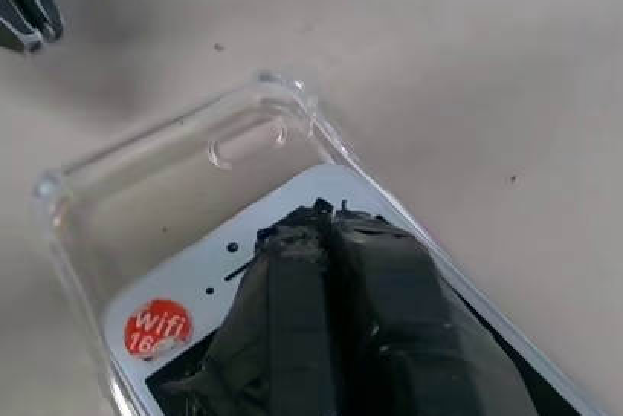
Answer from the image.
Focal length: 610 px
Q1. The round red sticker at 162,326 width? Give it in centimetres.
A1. approx. 1.2 cm

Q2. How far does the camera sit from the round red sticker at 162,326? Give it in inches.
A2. approx. 4.0 in

